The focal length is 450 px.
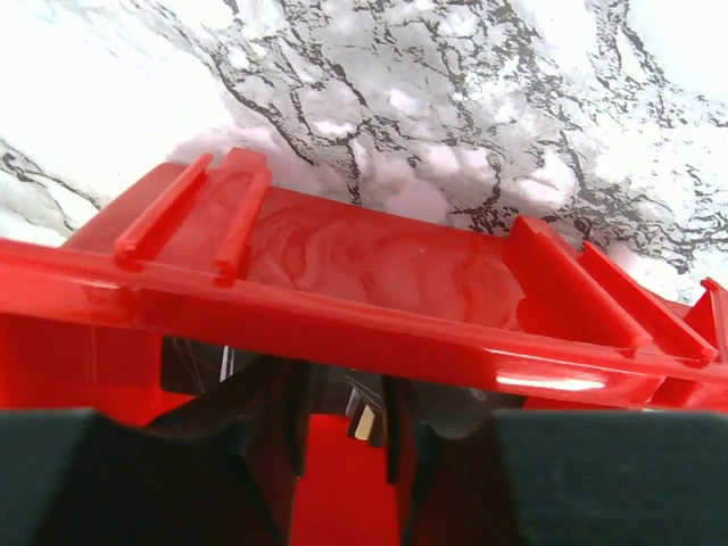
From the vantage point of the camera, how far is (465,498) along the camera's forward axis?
44mm

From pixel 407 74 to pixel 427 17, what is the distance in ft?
0.048

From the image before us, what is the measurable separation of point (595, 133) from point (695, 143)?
0.110ft

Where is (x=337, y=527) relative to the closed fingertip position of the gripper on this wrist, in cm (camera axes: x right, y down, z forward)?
(-0.5, 7.7, 2.1)

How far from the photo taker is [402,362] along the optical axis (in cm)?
8.4

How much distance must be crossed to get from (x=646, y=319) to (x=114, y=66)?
0.496 ft

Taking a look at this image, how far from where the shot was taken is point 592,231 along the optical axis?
5.98 inches

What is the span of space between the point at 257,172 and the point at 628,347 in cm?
9.9

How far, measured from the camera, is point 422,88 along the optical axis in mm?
126

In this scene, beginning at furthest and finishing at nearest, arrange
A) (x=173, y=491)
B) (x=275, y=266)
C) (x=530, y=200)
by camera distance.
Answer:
(x=530, y=200) → (x=275, y=266) → (x=173, y=491)

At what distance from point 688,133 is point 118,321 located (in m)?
0.163

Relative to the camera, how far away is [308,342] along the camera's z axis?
0.082m

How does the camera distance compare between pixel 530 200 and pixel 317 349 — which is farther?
pixel 530 200

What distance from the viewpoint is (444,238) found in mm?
140

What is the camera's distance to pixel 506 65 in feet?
0.406

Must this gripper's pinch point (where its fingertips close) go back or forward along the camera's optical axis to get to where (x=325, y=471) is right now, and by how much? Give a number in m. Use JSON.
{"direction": "forward", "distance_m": 0.037}

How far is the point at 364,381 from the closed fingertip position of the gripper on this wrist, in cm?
2.9

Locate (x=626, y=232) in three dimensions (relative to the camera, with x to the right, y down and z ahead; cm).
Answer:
(8.9, -1.6, 15.3)

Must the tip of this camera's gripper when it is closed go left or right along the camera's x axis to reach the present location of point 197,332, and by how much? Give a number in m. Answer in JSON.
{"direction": "left", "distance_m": 0.024}

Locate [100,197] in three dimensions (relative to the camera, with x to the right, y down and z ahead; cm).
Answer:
(-8.2, -2.5, 13.6)

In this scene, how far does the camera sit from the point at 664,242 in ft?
0.511

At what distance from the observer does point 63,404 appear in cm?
10.8

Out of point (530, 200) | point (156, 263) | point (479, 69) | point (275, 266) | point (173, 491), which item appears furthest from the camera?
point (530, 200)

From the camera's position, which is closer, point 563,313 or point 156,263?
point 156,263

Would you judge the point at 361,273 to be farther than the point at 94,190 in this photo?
No

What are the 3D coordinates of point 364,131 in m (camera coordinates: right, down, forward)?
(-0.001, -0.043, 0.131)

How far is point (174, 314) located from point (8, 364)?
4.6 centimetres
